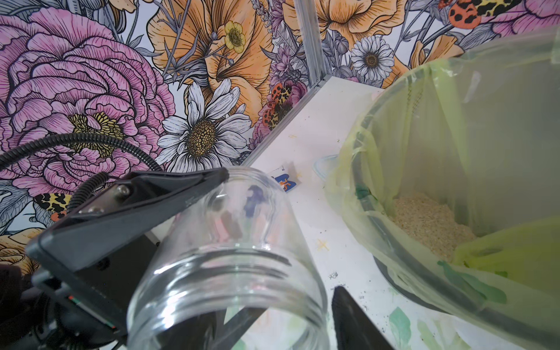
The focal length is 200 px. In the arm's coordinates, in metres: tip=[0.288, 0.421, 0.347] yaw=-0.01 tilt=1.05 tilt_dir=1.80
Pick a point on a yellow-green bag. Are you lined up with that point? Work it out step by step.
Yellow-green bag: at (456, 136)
Going straight down, the gripper lands at: (343, 307)
Offset right in the picture ~ 0.169 m
Offset up in the picture ~ 0.158 m
Picture right, in the arm's axes = (cos(yaw), sin(yaw)) = (cos(-0.01), sin(-0.01)) = (1.000, -0.010)
Picture up, in the arm's axes = (-sin(yaw), cos(yaw)) = (0.010, 1.000)
Move = offset right * picture right + offset up * picture up = 0.169 * (1.000, -0.010) + 0.158 * (0.010, 1.000) = (0.171, 0.156) m
Target = tip + move = (0.288, 0.421) + (0.171, 0.156) = (0.459, 0.577) m
Distance to move = sqrt(0.171**2 + 0.156**2) = 0.231 m
Lined up (within 0.02 m)? 0.231 >= 0.02, so no
